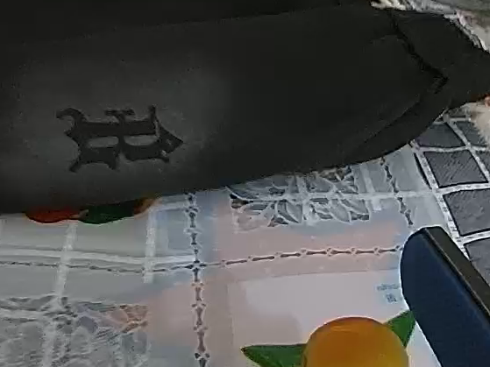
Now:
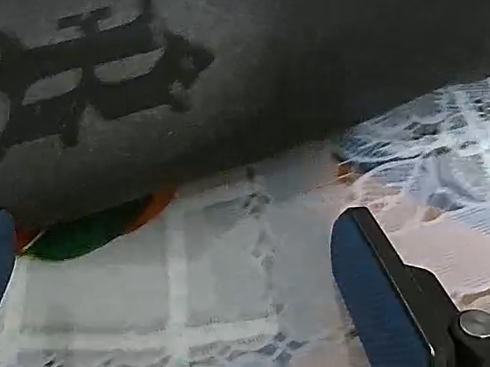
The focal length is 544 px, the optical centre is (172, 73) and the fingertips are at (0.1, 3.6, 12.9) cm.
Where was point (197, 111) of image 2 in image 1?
[172, 165]
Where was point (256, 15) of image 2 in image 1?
[206, 128]
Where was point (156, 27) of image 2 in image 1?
[156, 124]
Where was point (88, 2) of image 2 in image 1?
[121, 104]
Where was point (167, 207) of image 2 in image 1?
[151, 206]
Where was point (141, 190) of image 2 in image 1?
[139, 196]
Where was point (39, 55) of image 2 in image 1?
[95, 126]
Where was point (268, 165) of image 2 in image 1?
[200, 195]
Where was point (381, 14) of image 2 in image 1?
[266, 136]
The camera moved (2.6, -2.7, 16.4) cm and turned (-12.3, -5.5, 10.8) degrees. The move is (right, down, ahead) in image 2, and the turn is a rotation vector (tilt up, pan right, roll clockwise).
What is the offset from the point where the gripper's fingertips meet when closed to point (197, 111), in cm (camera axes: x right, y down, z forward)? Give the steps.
Match in image 1: (172, 165)
Lens distortion: small
Corrected for the turn = (172, 165) rotated by (12.3, 5.5, -10.8) degrees = (230, 42)
Shift in y = 42 - 111 = -69 px
Pixels from centre = 42 - 73 = -31 px
Depth = (focal length × move down - pixels from centre × move ahead) / shift = (544 × (-2.7) - (-31) × 16.4) / (-69) = (-1468.8 - (-508.4)) / (-69) = -960.4 / (-69) = 13.9 cm
Right of the camera = (x - centre x) × depth / focal length = (197 - 172) × 13.9 / 544 = 0.6 cm
Down from the camera = (y - centre y) × depth / focal length = (111 - 73) × 13.9 / 544 = 1.0 cm
From the fingertips = (right, down, depth) - fingertips = (0.6, 1.0, 13.9) - (0.1, 3.6, 12.9) = (0.5, -2.6, 1.0) cm
Between the fingers? no
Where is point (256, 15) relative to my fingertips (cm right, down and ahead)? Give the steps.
Match in image 1: (206, 128)
Lens distortion: small
Corrected for the turn = (206, 128) rotated by (12.3, 5.5, -10.8) degrees = (258, -1)
Shift in y = -1 - 15 = -16 px
Pixels from centre = -1 - 73 = -74 px
Depth = (focal length × move down - pixels from centre × move ahead) / shift = (544 × (-2.7) - (-74) × 16.4) / (-16) = (-1468.8 - (-1213.6)) / (-16) = -255.2 / (-16) = 15.9 cm
Right of the camera = (x - centre x) × depth / focal length = (256 - 172) × 15.9 / 544 = 2.5 cm
Down from the camera = (y - centre y) × depth / focal length = (15 - 73) × 15.9 / 544 = -1.7 cm
From the fingertips = (right, down, depth) - fingertips = (2.5, -1.7, 15.9) - (0.1, 3.6, 12.9) = (2.4, -5.3, 3.0) cm
Between the fingers? no
